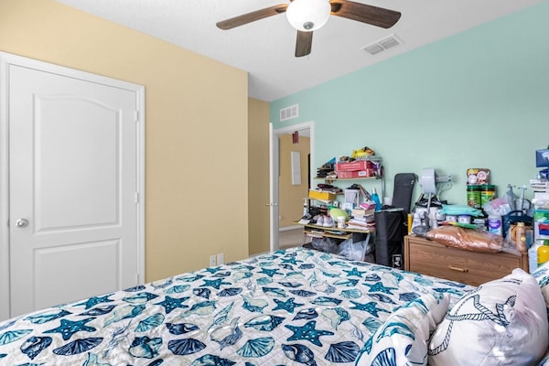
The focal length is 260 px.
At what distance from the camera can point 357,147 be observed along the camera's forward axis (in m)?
3.36

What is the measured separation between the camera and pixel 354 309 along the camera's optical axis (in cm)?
112

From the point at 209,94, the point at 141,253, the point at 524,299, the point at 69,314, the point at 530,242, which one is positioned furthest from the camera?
the point at 209,94

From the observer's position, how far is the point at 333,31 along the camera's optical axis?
2.51 metres

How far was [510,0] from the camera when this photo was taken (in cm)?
213

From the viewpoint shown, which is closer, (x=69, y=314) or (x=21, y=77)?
(x=69, y=314)

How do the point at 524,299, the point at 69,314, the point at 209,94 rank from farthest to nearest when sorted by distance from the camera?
the point at 209,94, the point at 69,314, the point at 524,299

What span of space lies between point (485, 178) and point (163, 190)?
300 cm

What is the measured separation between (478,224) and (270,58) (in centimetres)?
262

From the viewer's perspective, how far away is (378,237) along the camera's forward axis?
8.99 feet

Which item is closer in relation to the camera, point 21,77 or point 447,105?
point 21,77

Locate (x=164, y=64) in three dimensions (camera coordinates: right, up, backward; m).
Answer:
(-1.13, 1.21, -2.70)

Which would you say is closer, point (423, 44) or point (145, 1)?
point (145, 1)

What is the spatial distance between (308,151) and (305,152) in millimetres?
134

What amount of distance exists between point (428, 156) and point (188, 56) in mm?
2762

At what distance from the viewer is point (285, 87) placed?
3.86 metres

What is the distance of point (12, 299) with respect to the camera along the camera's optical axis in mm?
1916

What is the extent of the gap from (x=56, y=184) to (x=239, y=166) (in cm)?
178

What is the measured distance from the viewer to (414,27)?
248 centimetres

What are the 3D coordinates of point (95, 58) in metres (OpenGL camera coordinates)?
(-1.56, 1.09, -2.30)

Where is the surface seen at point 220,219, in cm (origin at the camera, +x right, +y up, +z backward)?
(-64, -43, -309)

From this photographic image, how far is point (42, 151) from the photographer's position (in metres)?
2.04

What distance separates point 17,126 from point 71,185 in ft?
1.77
